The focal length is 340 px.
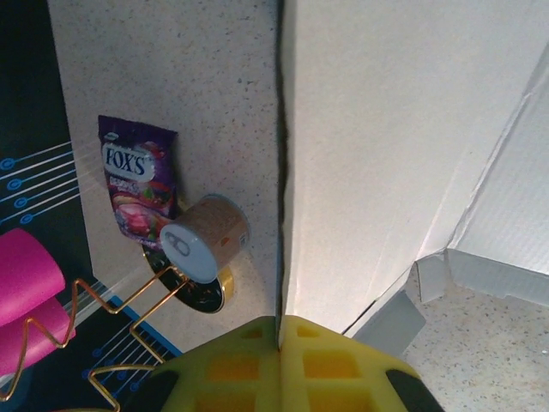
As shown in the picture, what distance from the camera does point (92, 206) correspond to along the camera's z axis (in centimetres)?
56.4

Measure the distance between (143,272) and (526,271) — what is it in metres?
0.548

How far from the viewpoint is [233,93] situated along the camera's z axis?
290 millimetres

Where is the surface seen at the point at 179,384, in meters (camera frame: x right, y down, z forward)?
(-0.017, 0.031, 0.059)

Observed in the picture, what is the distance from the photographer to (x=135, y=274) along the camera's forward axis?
24.30 inches

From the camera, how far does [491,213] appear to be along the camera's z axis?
212mm

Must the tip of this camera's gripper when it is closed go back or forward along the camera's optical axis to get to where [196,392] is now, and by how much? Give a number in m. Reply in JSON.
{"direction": "back", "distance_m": 0.035}

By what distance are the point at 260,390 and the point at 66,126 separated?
0.527m

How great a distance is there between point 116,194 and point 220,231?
0.164 metres

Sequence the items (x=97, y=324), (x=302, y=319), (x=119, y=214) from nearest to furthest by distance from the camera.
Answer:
(x=302, y=319) < (x=119, y=214) < (x=97, y=324)

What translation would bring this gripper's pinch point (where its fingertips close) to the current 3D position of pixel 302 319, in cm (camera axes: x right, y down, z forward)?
(0.5, -0.6, -0.7)

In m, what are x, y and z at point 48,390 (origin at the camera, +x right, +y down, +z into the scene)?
(-0.443, 0.354, 0.648)

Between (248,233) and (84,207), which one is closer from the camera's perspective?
(248,233)

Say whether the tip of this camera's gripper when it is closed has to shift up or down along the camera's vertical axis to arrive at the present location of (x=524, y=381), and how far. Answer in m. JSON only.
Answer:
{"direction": "down", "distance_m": 0.111}

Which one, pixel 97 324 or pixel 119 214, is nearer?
pixel 119 214

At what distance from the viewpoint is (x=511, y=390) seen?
29.4 cm

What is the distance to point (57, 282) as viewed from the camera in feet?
1.164

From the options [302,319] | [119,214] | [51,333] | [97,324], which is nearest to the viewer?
[302,319]

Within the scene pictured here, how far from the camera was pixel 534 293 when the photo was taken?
22.8 centimetres

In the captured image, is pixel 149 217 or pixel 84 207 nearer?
pixel 149 217

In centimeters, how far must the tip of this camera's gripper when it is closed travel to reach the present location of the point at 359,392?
3.7

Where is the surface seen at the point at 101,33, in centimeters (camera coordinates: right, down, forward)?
(-17.7, -18.0, 33.9)

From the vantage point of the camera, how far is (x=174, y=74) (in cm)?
31.5

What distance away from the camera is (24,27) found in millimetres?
363

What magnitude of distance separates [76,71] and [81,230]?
1.096 feet

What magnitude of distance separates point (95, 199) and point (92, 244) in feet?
0.511

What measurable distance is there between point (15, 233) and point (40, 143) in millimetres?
169
